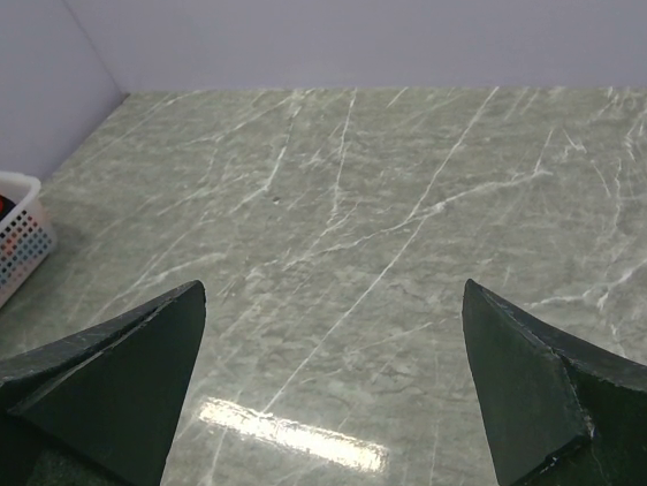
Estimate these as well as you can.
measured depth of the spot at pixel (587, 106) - 24.6 in.
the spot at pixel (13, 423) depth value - 2.7 in.
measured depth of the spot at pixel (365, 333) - 19.3 in.
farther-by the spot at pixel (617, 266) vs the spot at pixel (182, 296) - 12.9 in.
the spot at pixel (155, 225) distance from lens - 27.5 in.
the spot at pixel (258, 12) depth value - 30.1 in.
